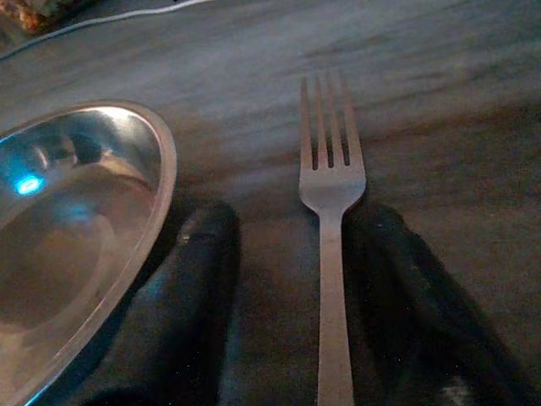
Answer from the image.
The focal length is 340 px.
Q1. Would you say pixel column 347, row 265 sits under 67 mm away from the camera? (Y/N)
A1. N

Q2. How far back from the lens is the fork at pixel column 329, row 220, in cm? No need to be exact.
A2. 11 cm

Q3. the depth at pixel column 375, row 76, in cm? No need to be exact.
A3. 15 cm

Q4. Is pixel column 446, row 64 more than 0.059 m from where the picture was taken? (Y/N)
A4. Y

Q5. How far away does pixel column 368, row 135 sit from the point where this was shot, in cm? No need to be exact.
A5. 13 cm

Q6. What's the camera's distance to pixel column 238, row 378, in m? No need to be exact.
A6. 0.08 m

